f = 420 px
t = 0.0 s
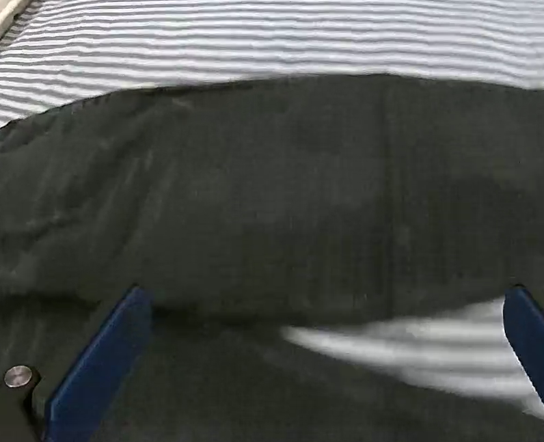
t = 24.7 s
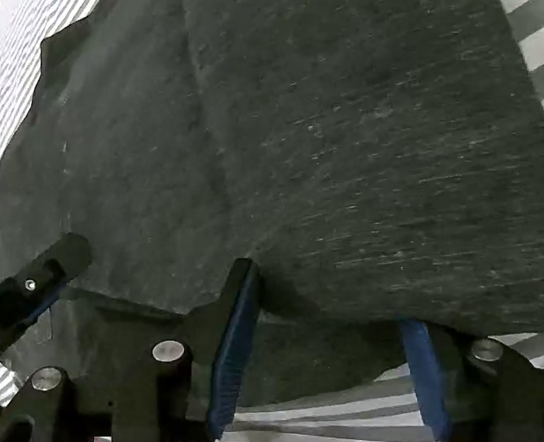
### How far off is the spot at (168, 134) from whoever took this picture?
158 mm

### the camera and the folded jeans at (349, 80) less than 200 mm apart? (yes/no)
yes

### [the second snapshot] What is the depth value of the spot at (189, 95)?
150 mm

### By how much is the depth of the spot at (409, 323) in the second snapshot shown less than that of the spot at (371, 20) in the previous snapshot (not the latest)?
311 mm

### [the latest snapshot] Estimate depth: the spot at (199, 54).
141 mm

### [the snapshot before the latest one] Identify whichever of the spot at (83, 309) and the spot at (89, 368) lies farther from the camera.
the spot at (83, 309)

